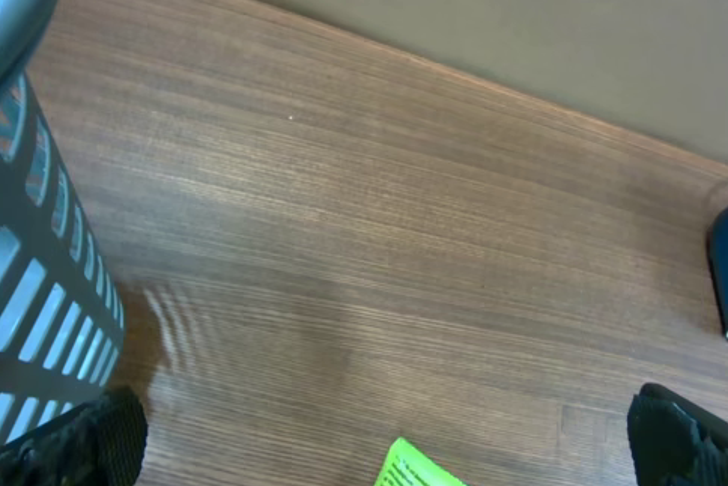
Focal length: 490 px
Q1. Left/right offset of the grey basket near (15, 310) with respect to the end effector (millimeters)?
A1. left: 117

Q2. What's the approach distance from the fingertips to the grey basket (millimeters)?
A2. 56

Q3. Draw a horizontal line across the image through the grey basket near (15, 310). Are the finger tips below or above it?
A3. below

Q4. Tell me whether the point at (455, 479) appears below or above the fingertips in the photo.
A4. below

